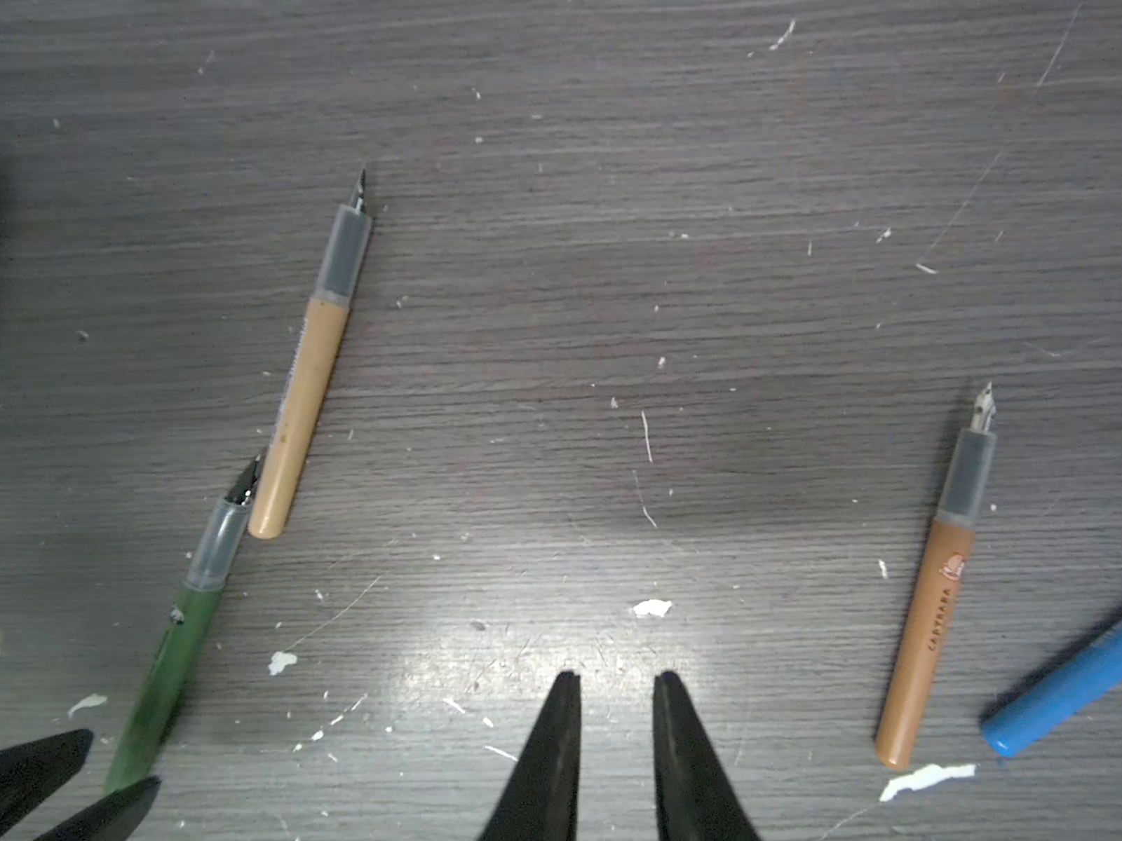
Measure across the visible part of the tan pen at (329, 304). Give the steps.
True size ≈ 12.1 cm
Edge pixels: (266, 539), (365, 176)
Size in pixels = √((365 - 266)² + (539 - 176)²) = 376 px
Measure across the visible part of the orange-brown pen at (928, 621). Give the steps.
True size ≈ 12.5 cm
Edge pixels: (890, 768), (990, 387)
Size in pixels = √((990 - 890)² + (768 - 387)²) = 394 px
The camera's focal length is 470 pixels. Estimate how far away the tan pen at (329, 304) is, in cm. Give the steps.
Distance from the camera = focal length · true size / size in pixels = 470 · 12.1 / 376 = 15.1 cm
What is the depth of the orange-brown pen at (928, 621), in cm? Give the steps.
Distance from the camera = focal length · true size / size in pixels = 470 · 12.5 / 394 = 14.9 cm
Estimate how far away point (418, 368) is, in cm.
16.8
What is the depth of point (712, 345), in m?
0.165
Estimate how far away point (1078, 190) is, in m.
0.160
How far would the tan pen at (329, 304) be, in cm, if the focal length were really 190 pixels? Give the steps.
Distance from the camera = focal length · true size / size in pixels = 190 · 12.1 / 376 = 6.1 cm
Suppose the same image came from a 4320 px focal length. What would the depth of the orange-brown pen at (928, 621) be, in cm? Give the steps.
Distance from the camera = focal length · true size / size in pixels = 4320 · 12.5 / 394 = 137.1 cm
